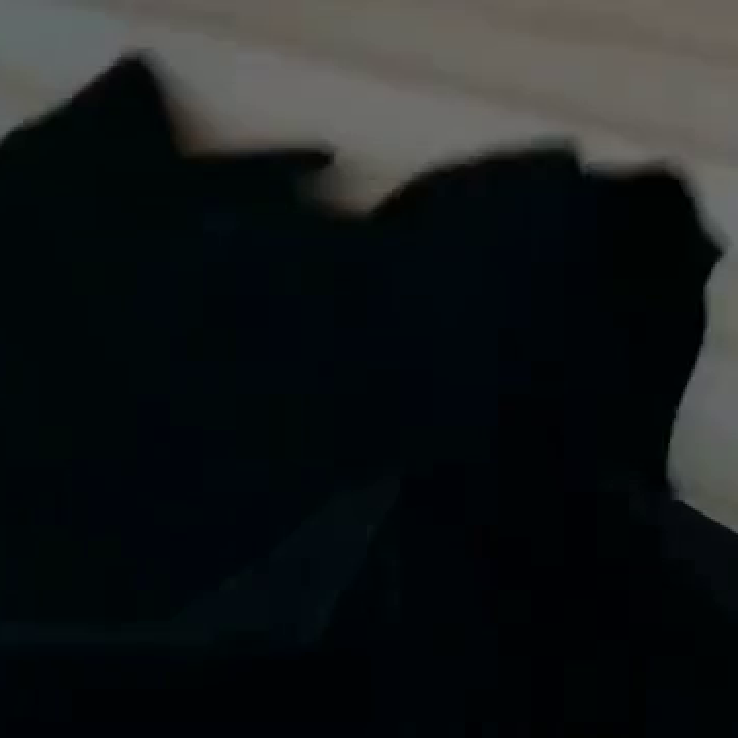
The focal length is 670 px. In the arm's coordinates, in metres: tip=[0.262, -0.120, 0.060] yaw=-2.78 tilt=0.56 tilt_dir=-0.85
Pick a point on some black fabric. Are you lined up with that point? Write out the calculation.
Black fabric: pixel (224, 439)
Spot straight below the gripper: (532, 484)
Gap right in the picture: about -0.090 m
Gap up in the picture: about 0.013 m
Picture right, in the arm's axes = (cos(yaw), sin(yaw)) = (cos(-2.78), sin(-2.78)) = (-0.935, -0.354)
Picture up, in the arm's axes = (-sin(yaw), cos(yaw)) = (0.354, -0.935)
Move = gap right * picture right + gap up * picture up = -0.090 * (-0.935, -0.354) + 0.013 * (0.354, -0.935) = (0.089, 0.020) m
Goal = tip + move = (0.262, -0.120) + (0.089, 0.020) = (0.351, -0.100) m
Length of the move = sqrt(0.089^2 + 0.020^2) = 0.091 m
Lined up (within 0.02 m)? 0.091 >= 0.02, so no
